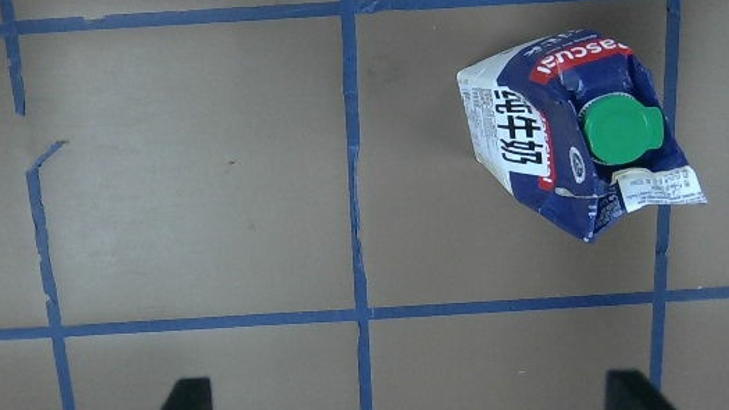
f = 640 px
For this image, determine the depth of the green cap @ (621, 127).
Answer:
Estimated at 0.290 m.
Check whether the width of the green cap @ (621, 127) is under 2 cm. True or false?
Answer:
false
